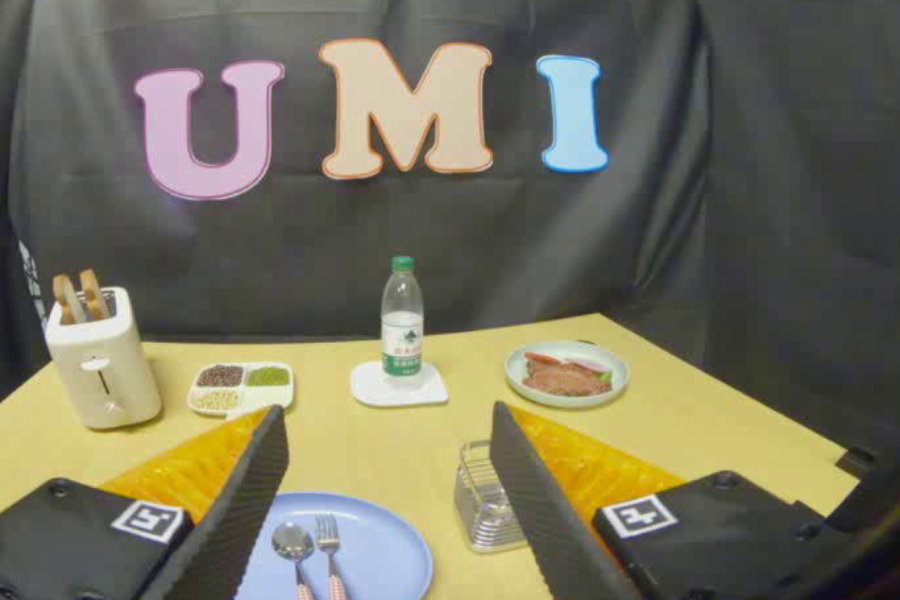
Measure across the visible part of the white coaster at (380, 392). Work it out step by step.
Physical size ~ 14.2 cm
Edges: (351, 383), (443, 383)
Apparent size = 443 - 351 = 92 px
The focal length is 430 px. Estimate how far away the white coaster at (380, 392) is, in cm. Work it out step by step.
Distance = focal length * physical size / apparent size = 430 * 14.2 / 92 = 66.4 cm
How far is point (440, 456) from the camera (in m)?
0.466
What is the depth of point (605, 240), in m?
0.889
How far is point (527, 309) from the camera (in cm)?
89.0
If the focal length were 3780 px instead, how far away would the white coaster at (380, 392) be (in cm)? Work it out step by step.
Distance = focal length * physical size / apparent size = 3780 * 14.2 / 92 = 583.4 cm
